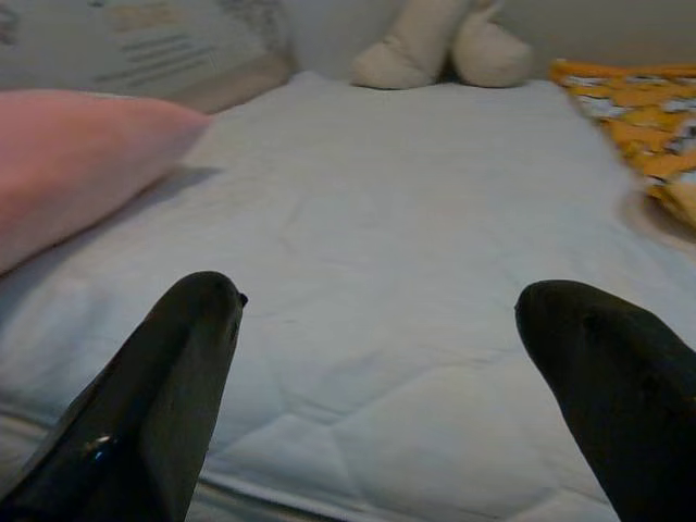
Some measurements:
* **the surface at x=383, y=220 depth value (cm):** 53.3
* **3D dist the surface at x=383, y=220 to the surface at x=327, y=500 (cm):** 31.8
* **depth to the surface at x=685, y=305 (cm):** 37.5
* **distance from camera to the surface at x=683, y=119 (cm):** 79.2
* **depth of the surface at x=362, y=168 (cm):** 68.6
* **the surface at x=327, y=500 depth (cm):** 30.5
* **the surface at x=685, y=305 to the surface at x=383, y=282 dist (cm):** 25.9
